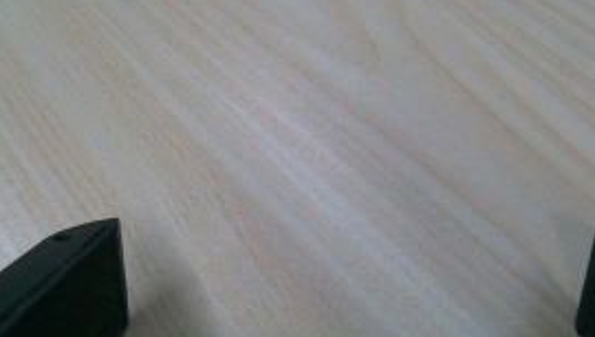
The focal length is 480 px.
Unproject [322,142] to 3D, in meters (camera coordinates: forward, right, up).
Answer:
(0.118, 0.006, 0.006)

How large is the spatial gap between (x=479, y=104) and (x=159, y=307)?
9.1 centimetres

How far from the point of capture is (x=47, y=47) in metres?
0.14

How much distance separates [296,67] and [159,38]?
40 mm

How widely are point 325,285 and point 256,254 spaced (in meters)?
0.02

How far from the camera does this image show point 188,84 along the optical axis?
12.8cm

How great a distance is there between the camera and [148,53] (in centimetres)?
13.4

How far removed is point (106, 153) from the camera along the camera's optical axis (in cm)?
11.7

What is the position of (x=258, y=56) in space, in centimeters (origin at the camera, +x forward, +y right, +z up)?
(13.2, -1.0, 3.0)

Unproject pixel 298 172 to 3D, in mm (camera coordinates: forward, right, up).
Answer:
(113, 0, -1)

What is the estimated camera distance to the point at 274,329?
0.311 ft

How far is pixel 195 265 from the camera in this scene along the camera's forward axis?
0.10 m

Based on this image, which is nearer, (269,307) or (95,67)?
(269,307)

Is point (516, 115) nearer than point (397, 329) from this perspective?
No

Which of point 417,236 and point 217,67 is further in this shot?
point 217,67

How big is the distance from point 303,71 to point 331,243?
4.9 centimetres

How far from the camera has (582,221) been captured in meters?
0.10

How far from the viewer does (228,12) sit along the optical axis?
141mm

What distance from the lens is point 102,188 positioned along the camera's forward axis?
11.2cm

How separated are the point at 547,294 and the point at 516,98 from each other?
0.05 metres

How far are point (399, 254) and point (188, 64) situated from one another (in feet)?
0.25
